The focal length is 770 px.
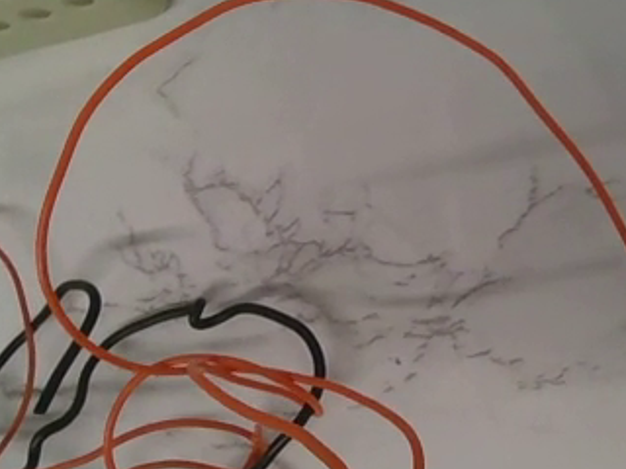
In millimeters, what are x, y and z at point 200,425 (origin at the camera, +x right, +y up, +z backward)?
(-29, -49, -199)

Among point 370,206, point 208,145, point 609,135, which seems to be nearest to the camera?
point 609,135

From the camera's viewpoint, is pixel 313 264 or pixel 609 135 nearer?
pixel 609 135

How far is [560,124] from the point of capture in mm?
173

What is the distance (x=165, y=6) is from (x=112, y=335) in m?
0.093

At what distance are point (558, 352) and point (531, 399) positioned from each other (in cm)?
1.2

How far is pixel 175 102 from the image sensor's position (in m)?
0.218

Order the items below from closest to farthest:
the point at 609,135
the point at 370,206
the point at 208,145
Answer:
the point at 609,135, the point at 370,206, the point at 208,145

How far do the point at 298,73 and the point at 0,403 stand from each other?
0.423 ft

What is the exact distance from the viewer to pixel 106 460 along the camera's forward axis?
209mm

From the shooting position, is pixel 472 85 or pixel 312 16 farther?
pixel 312 16

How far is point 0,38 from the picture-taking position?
0.741ft

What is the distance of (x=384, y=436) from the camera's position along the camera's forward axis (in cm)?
18.0

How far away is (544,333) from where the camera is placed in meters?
0.168

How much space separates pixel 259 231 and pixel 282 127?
2.8 centimetres

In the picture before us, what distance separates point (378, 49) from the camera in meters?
0.194

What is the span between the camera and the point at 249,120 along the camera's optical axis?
20.7 cm

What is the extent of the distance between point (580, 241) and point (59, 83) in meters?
0.159

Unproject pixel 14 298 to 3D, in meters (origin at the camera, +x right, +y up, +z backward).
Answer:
(-0.088, -0.019, -0.232)

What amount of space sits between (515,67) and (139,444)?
13.6 centimetres

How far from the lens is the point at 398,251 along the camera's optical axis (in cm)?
18.5

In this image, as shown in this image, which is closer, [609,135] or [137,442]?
[609,135]

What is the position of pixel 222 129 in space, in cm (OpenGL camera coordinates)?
(-2.4, 2.8, -21.0)
